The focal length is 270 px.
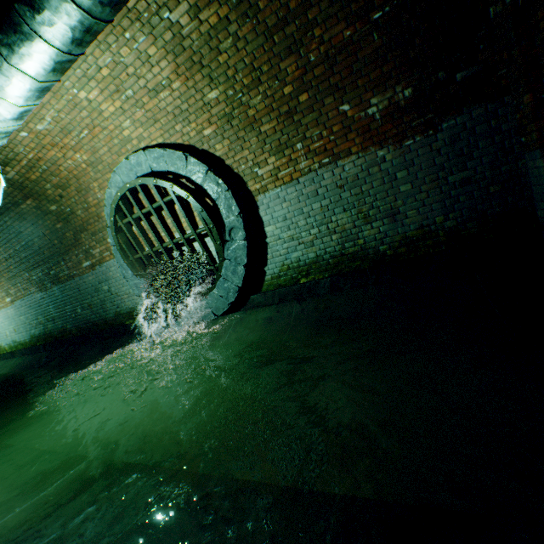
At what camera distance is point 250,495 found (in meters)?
1.68

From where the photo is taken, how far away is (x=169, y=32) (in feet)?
11.5

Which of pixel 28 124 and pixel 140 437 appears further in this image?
pixel 28 124

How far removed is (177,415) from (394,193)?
13.1 ft

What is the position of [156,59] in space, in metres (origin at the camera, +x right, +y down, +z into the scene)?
(-1.60, -2.95, 3.79)

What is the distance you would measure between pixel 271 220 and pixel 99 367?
4975 mm

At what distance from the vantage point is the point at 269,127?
418 centimetres

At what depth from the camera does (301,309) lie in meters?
4.41

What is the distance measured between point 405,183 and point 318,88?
1770 millimetres

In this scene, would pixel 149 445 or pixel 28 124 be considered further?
pixel 28 124

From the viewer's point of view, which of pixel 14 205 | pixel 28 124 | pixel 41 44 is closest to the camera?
pixel 41 44

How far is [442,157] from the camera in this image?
3.48m

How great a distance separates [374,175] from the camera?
12.6ft

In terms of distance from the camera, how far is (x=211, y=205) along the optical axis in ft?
15.6

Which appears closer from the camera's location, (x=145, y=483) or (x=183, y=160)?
(x=145, y=483)

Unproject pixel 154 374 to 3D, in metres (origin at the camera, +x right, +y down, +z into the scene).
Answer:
(-2.02, 1.76, 4.68)

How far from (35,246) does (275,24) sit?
26.8 ft

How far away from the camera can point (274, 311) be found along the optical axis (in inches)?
185

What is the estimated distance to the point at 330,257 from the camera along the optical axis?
4.41 meters

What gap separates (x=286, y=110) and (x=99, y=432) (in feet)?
16.4

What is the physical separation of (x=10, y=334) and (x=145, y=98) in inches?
430

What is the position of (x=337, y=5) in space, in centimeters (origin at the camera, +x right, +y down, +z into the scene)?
(76, -313, 319)

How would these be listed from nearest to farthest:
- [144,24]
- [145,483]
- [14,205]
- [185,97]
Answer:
[145,483] < [144,24] < [185,97] < [14,205]
